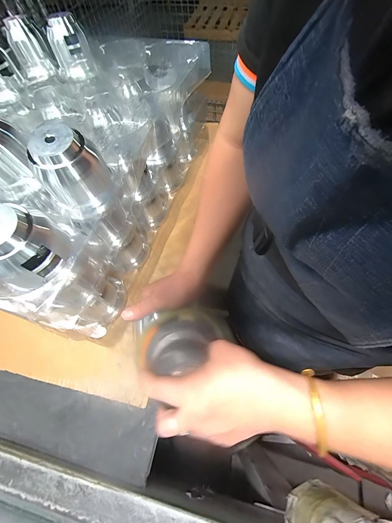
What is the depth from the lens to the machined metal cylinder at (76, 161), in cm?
25.1
